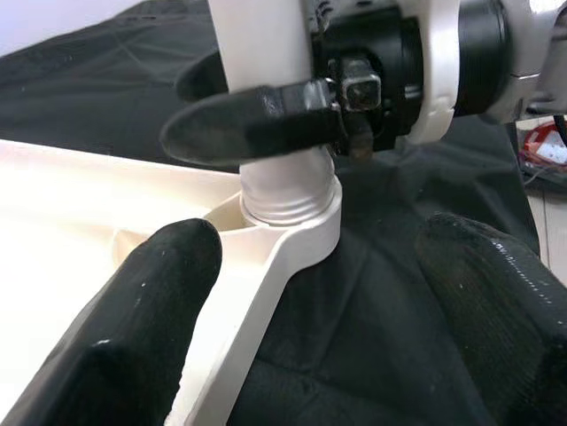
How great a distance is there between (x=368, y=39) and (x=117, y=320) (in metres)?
0.12

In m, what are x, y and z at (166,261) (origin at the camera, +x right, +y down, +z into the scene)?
(-0.024, 0.010, 0.071)

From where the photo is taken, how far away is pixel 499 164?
0.823ft

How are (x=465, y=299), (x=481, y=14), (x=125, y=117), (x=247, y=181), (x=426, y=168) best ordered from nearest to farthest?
(x=465, y=299), (x=481, y=14), (x=247, y=181), (x=426, y=168), (x=125, y=117)

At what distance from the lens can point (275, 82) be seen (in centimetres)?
13.8

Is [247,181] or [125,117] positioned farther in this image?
[125,117]

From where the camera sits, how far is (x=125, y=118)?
36.8 centimetres

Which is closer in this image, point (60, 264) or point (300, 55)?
point (300, 55)

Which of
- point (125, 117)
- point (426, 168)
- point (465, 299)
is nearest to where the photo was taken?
point (465, 299)

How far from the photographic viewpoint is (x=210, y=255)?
3.55 inches

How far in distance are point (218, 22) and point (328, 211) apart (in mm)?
102

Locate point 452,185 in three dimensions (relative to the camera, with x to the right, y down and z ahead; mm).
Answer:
(110, -16, 241)

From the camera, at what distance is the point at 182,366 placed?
7.4 cm

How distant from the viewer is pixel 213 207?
0.21 m

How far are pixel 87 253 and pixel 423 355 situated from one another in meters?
0.20

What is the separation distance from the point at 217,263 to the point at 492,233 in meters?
0.07

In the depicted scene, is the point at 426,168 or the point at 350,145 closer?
the point at 350,145

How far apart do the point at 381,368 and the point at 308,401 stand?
3.5 cm

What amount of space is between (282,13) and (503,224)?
0.17 meters

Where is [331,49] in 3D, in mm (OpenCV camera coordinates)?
(16, -59, 132)

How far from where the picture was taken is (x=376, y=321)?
176 mm

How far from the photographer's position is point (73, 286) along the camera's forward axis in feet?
0.68

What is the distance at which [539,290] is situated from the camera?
2.39 inches
